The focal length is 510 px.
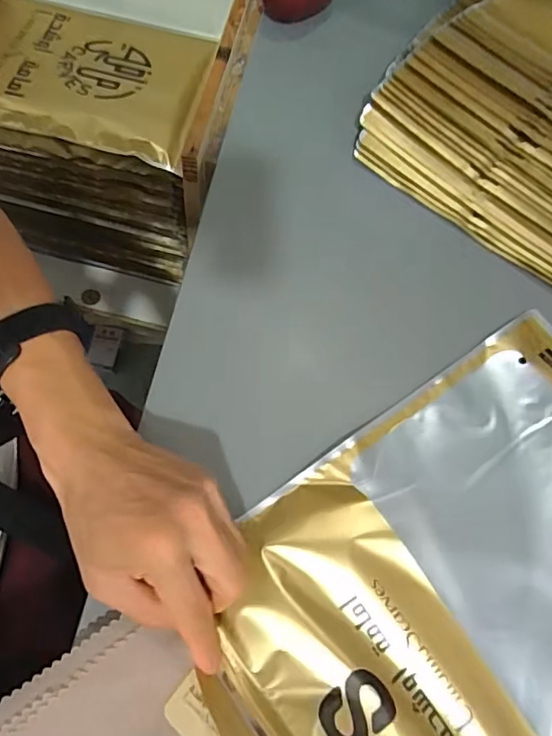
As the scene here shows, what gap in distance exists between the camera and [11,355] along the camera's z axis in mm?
297

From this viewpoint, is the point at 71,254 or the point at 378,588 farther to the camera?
the point at 71,254

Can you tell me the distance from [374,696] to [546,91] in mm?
478

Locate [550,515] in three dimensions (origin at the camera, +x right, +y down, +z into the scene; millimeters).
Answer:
(180, 96, 363)

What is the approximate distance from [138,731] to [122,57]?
677 mm

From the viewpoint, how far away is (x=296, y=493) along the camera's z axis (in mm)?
354

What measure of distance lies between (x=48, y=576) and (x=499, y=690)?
31.8 centimetres

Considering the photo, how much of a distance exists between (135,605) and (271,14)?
0.550m

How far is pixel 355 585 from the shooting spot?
1.065 feet

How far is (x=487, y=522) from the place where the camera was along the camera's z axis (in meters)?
0.358

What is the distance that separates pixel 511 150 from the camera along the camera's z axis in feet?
1.415

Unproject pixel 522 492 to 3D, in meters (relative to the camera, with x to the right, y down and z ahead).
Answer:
(0.165, 0.083, 0.367)

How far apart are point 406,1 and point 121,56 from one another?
1.103 feet

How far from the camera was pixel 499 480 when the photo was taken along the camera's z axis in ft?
1.212

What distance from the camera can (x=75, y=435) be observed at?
0.293m

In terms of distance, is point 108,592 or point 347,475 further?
point 347,475

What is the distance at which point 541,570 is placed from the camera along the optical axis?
0.351 metres

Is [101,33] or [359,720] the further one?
[101,33]

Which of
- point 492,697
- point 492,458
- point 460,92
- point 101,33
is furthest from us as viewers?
point 101,33

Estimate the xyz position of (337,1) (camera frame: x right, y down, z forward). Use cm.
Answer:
(6.3, -39.3, 53.6)

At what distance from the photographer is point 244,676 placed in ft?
0.993

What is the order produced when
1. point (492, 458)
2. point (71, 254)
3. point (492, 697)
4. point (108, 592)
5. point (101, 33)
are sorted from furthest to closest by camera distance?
point (71, 254), point (101, 33), point (492, 458), point (492, 697), point (108, 592)

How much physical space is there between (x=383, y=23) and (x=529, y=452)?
436 mm
